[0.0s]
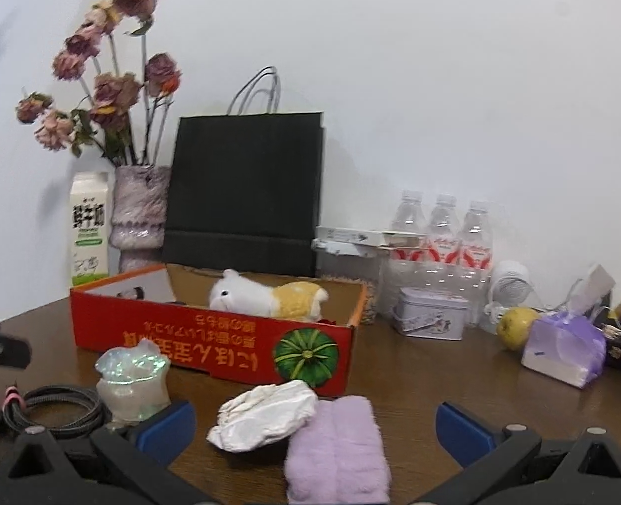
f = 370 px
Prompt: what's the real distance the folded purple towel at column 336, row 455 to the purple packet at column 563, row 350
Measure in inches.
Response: 15 inches

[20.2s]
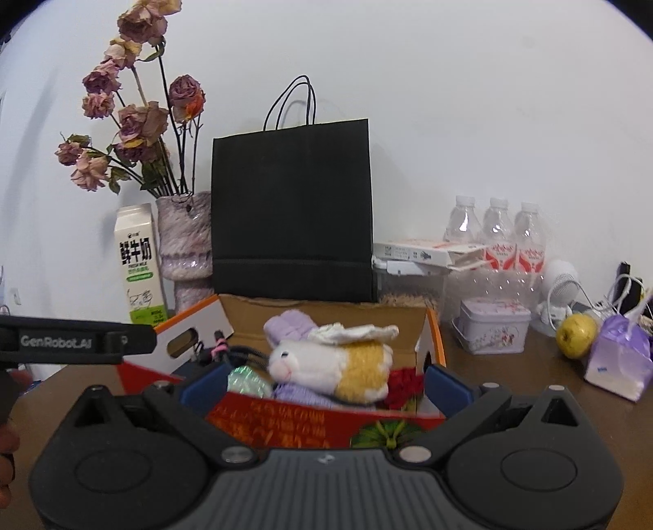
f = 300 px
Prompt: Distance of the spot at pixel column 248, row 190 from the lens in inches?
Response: 17 inches

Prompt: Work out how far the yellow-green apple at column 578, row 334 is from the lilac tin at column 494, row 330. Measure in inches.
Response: 5 inches

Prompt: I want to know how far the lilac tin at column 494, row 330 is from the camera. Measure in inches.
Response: 15 inches

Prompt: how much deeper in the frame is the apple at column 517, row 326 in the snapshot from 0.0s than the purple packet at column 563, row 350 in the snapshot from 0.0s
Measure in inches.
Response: 3 inches

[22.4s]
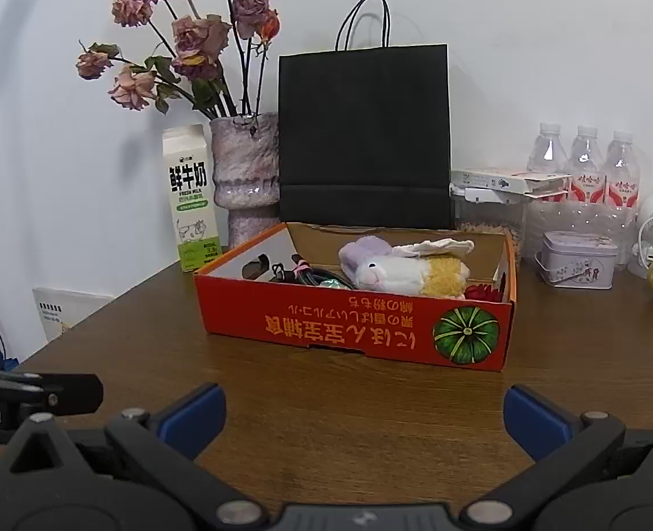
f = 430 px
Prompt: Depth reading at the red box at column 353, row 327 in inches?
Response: 16 inches

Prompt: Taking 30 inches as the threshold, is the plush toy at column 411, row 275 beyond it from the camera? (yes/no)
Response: no

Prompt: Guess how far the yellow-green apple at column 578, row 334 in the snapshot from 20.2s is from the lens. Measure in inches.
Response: 13 inches

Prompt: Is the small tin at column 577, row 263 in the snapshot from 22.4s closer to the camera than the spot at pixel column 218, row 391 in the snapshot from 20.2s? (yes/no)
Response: no

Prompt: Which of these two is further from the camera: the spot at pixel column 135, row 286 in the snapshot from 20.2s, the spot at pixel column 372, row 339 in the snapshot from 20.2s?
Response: the spot at pixel column 135, row 286 in the snapshot from 20.2s

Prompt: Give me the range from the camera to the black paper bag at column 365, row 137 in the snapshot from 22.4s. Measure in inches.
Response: 23 inches

